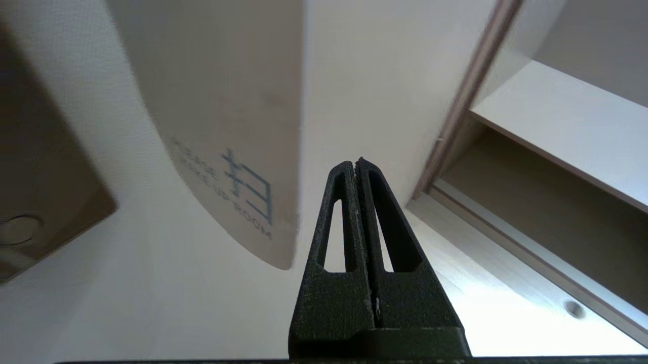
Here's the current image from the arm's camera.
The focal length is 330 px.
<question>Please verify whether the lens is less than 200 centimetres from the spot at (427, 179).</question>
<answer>yep</answer>
